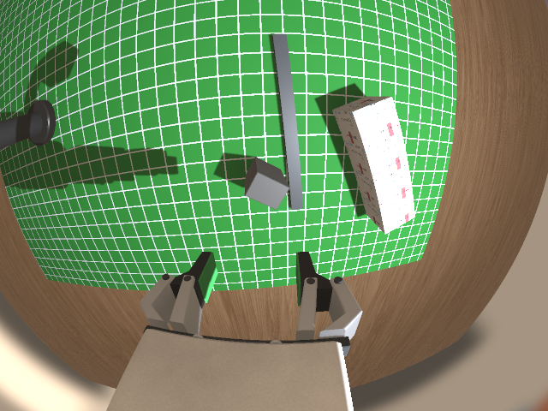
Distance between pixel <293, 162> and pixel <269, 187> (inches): 3.3
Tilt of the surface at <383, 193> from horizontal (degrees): 0
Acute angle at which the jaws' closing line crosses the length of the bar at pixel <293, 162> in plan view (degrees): 86
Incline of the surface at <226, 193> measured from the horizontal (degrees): 0
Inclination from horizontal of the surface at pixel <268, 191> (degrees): 0
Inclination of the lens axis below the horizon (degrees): 64
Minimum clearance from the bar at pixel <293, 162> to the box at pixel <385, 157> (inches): 2.3
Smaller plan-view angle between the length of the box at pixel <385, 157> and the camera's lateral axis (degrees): 65
